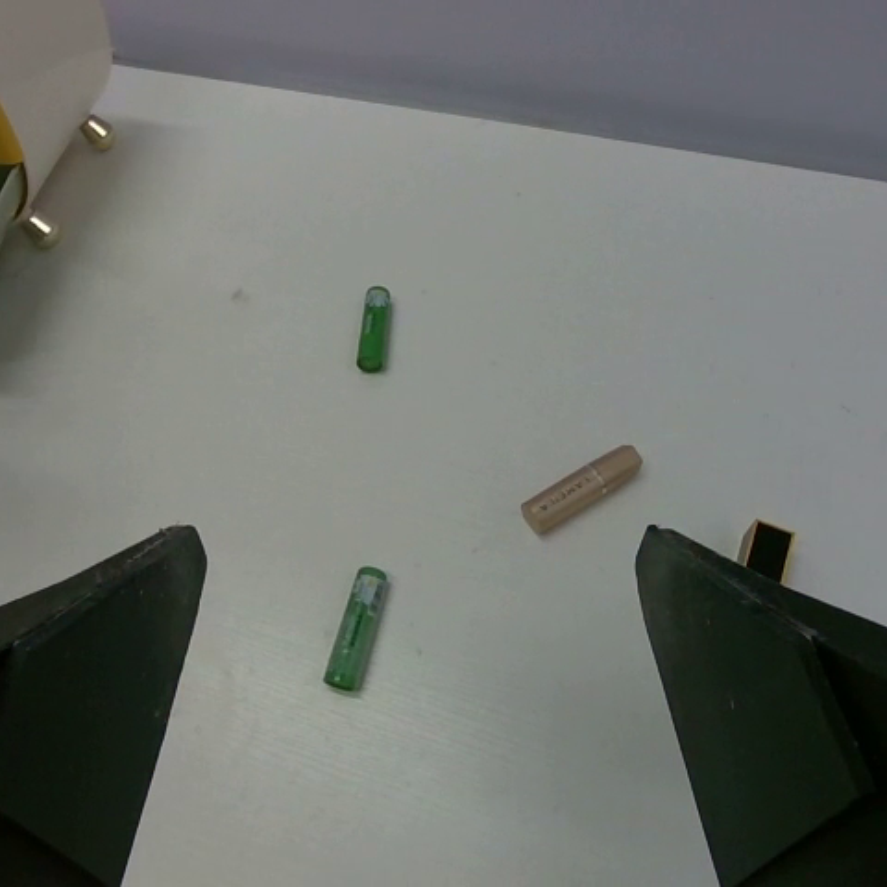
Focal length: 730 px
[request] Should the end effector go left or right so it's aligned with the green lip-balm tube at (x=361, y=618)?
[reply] left
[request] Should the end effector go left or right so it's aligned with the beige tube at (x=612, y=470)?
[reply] right
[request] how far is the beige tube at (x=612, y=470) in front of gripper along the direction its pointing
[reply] about 19.4 cm
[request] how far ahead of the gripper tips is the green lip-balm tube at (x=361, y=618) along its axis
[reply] about 10.8 cm
